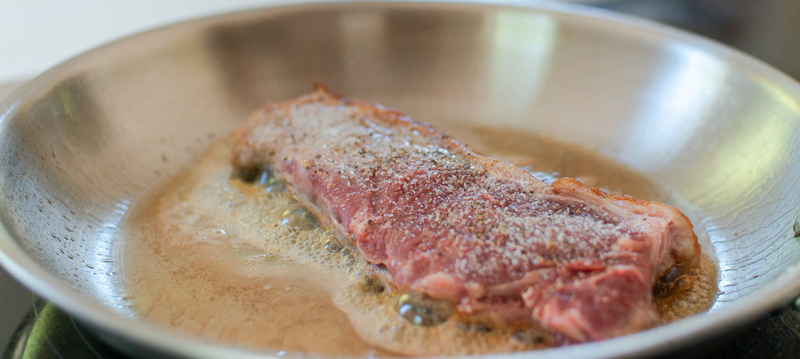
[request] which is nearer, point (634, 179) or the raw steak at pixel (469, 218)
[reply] The raw steak at pixel (469, 218)
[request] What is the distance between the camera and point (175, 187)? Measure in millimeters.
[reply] 376 mm
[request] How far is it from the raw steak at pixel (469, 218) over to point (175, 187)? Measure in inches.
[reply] 6.2 in
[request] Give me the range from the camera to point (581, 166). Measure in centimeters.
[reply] 39.1 cm
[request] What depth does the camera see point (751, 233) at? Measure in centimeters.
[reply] 32.7 cm
